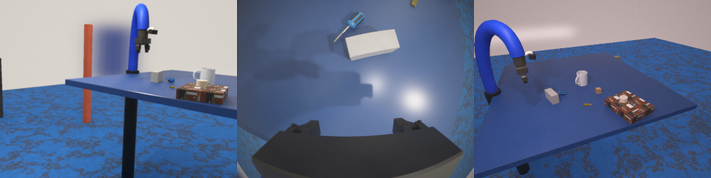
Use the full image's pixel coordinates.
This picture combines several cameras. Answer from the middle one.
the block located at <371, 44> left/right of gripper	right
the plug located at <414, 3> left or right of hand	right
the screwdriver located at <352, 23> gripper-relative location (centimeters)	left 0.7, up 16.3 and forward 12.7
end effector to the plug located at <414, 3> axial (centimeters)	14.0
